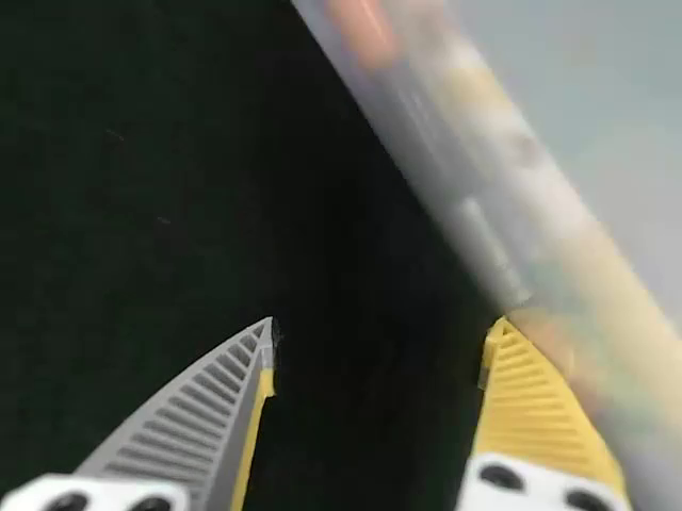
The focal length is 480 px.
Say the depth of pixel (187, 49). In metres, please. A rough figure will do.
Approximately 0.18 m.
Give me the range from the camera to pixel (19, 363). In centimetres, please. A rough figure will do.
Depth: 14 cm.
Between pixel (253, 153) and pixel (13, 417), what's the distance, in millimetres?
About 112 mm, straight-line.
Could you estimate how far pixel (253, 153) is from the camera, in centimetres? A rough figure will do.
About 18 cm.
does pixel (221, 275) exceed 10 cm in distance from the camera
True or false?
true
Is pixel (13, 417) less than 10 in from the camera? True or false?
true
